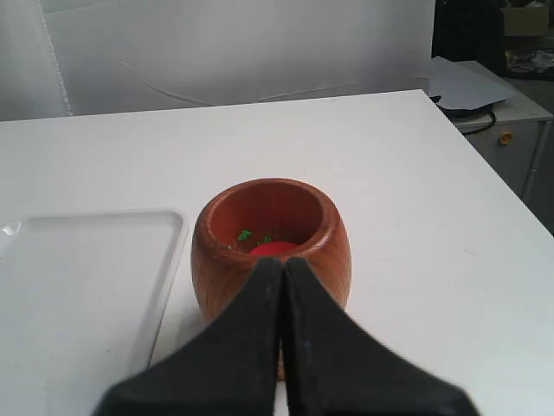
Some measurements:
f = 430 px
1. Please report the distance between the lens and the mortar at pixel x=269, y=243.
Depth: 29.6 centimetres.
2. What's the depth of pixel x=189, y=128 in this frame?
The camera is 65.0 centimetres from pixel x=189, y=128.
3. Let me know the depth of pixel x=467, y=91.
Around 106.5 centimetres.
